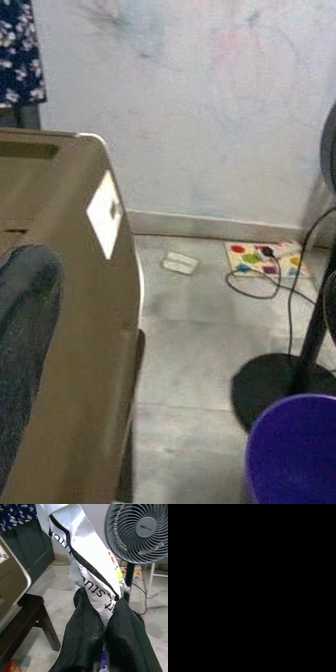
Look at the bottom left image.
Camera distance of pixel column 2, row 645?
44.4 cm

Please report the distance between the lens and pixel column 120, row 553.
49.7 cm

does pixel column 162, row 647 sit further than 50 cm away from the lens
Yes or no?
yes

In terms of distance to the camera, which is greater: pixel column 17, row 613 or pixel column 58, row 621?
pixel column 58, row 621

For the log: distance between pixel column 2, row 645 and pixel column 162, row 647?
80.8 cm

